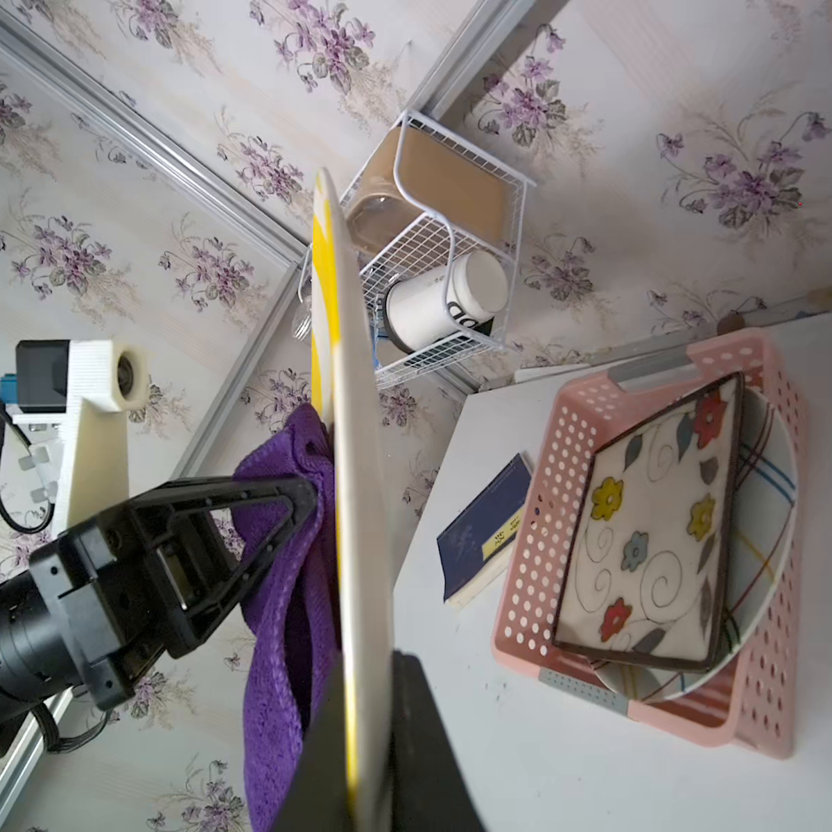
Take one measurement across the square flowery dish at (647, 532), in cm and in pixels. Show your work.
Actual size ≈ 21.4 cm
Edges: (631, 663), (663, 408)
Size in the image = √((663 − 631)² + (663 − 408)²) = 257 px
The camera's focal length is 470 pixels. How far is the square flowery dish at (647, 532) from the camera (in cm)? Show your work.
Distance = focal length × actual size ÷ size in the image = 470 × 21.4 ÷ 257 = 39.1 cm
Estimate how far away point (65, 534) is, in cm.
17.7
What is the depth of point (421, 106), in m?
0.441
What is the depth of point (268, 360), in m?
0.786
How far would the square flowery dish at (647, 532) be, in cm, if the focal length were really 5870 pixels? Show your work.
Distance = focal length × actual size ÷ size in the image = 5870 × 21.4 ÷ 257 = 488.8 cm
